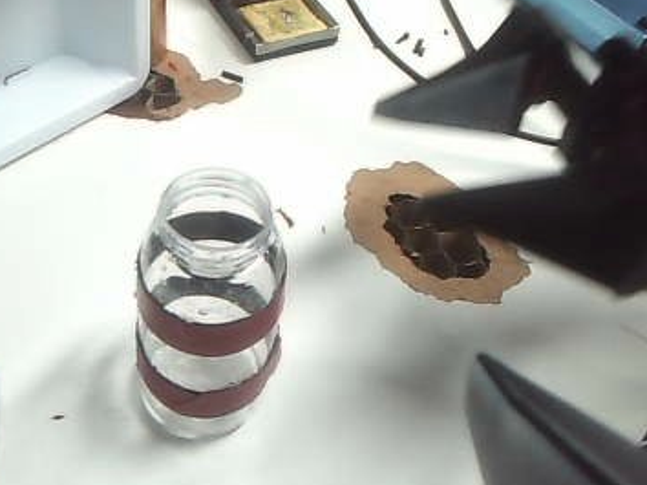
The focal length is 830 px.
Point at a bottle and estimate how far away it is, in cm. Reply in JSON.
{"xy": [212, 262], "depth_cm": 32.6}
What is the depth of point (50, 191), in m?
0.501
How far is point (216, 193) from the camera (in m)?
0.350
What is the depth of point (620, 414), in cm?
41.9
